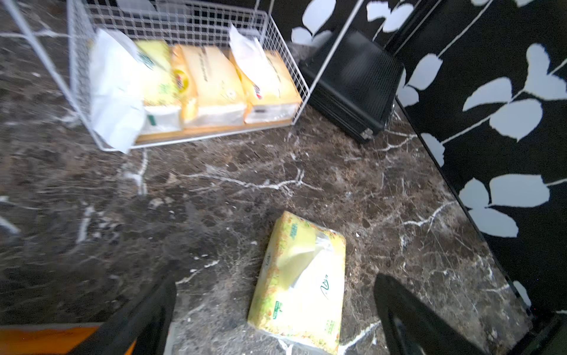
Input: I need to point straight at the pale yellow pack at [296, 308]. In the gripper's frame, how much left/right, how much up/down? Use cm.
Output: Move the gripper 1.9 centimeters right and 12.5 centimeters down.
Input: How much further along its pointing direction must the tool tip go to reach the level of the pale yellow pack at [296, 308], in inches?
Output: Close to 2.5 inches.
